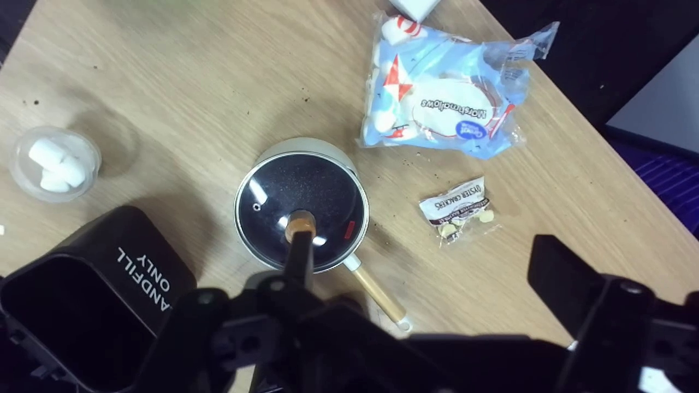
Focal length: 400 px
The range from the camera to the spot at column 49, row 161 is 47.8 cm.
Along the camera's viewing axis, the cracker packet located at column 452, row 207 is 59.4 cm out.
The distance between the camera and the spot at column 49, row 46 comes out to 49.0 cm.
Comparing how far the spot at column 93, row 361 and the spot at column 581, row 373 are from the camera, the farther is the spot at column 93, row 361.
The camera sees the spot at column 438, row 156 at a depth of 57.8 cm.
distance from the spot at column 49, row 46 to the cracker packet located at column 452, row 207 is roughly 56.6 cm
A string stretched from the spot at column 49, row 161 to the spot at column 249, row 89 would measure 25.1 cm.
